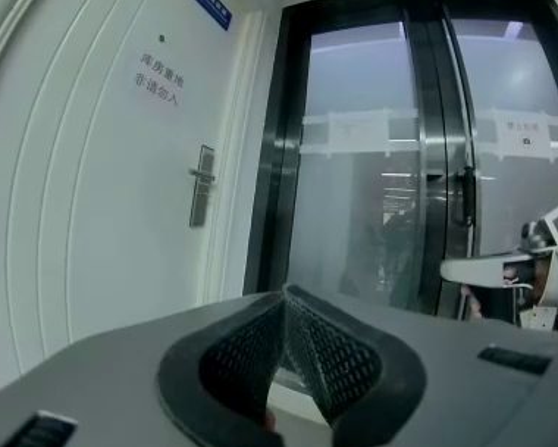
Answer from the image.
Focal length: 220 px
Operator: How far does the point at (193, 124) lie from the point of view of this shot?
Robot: 30.6 inches
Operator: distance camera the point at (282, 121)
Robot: 48.7 inches
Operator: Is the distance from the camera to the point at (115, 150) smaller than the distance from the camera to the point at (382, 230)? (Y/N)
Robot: Y
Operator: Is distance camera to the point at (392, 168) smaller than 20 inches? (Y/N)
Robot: N
